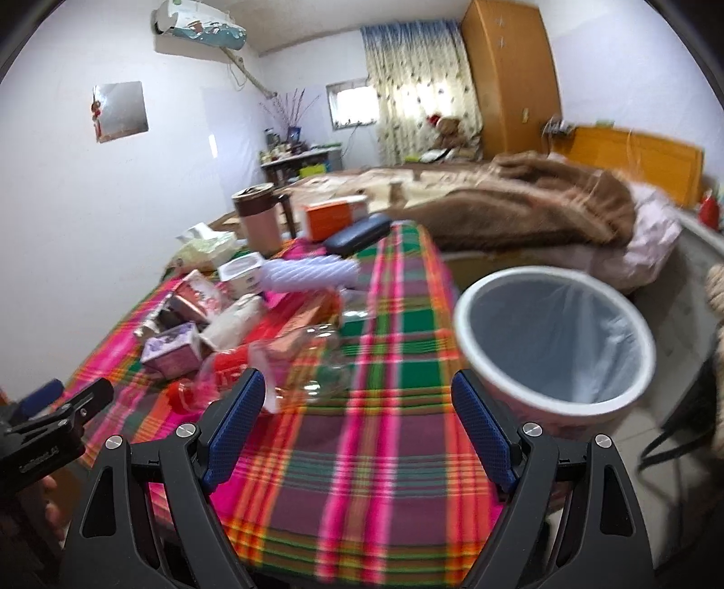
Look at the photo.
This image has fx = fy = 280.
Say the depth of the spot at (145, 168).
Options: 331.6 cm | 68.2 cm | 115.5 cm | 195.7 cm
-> 115.5 cm
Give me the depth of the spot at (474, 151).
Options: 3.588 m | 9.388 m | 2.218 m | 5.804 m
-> 2.218 m
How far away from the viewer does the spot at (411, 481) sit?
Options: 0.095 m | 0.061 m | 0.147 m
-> 0.147 m
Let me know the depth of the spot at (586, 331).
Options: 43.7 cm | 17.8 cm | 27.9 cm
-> 27.9 cm
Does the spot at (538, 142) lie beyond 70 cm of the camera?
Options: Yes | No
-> Yes
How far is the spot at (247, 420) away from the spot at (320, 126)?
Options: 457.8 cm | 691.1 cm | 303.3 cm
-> 303.3 cm
